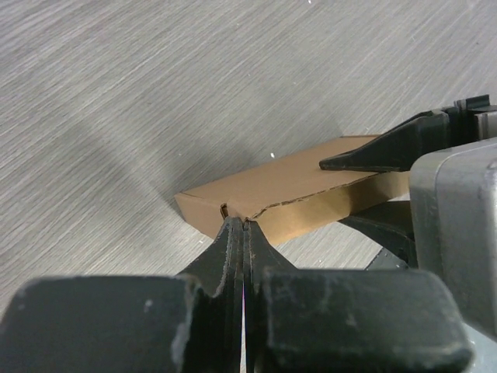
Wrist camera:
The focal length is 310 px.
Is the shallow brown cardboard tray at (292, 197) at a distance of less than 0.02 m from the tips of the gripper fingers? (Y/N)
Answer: N
